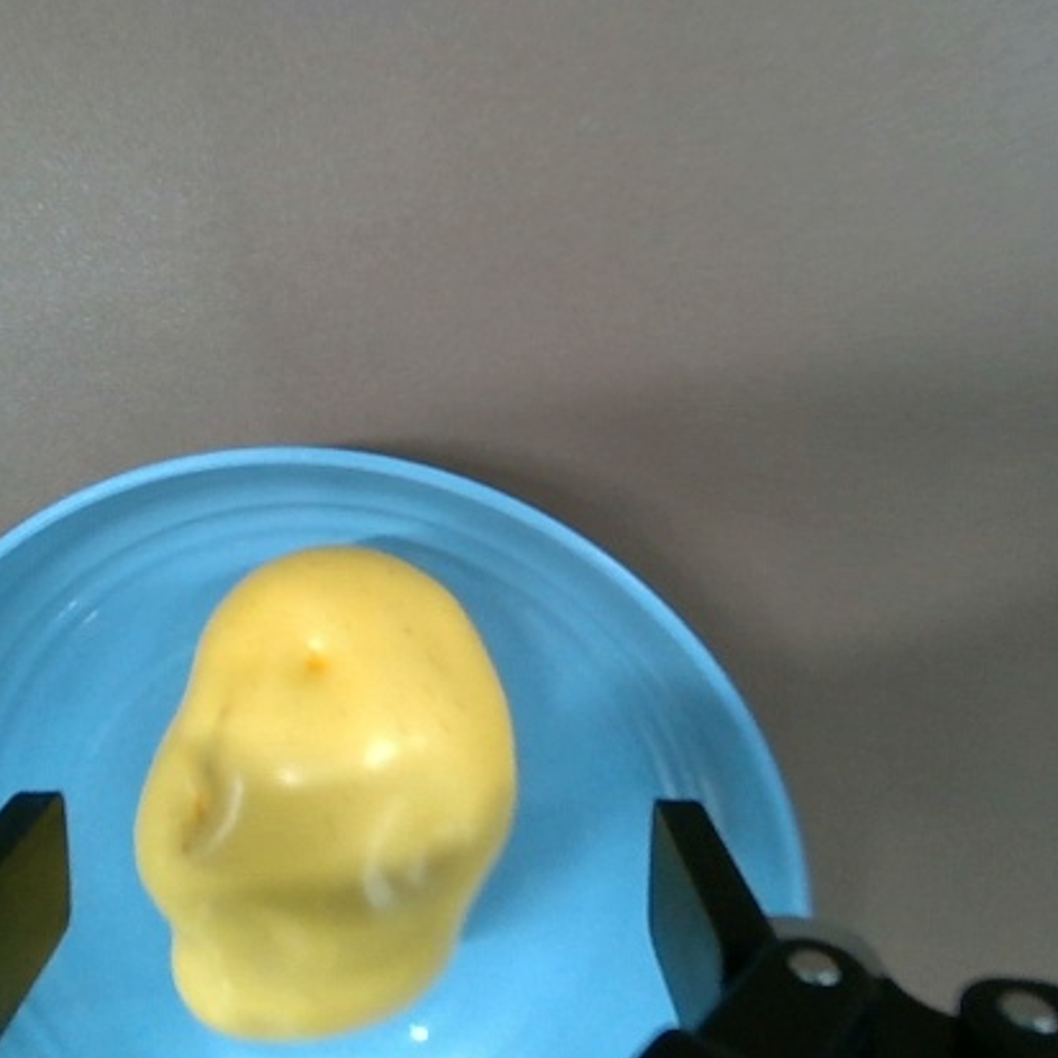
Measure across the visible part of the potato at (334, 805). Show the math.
Actual size ≈ 6.2 cm
Edges: (164, 738), (493, 868)
Size in the image = √((493 − 164)² + (868 − 738)²) = 354 px
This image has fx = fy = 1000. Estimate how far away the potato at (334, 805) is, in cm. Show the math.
Depth = focal length × actual size / size in the image = 1000 × 6.2 / 354 = 17.5 cm
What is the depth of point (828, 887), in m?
0.208
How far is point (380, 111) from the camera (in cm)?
19.7
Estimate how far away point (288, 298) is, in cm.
20.4
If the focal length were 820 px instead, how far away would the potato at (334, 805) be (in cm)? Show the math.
Depth = focal length × actual size / size in the image = 820 × 6.2 / 354 = 14.4 cm
